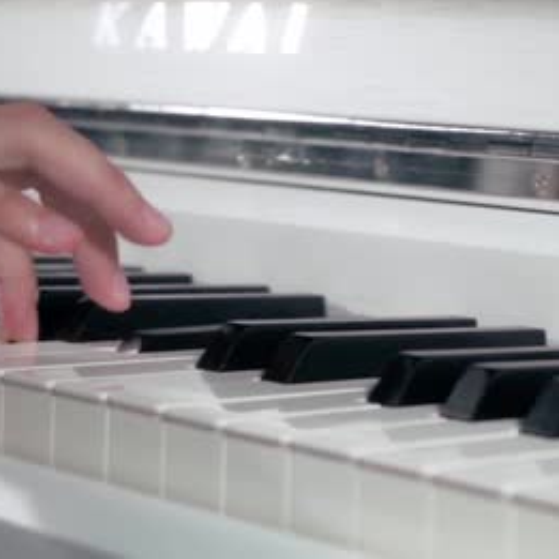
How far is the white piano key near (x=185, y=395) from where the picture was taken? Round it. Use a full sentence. The distance from the camera to the white piano key near (x=185, y=395) is 75 cm.
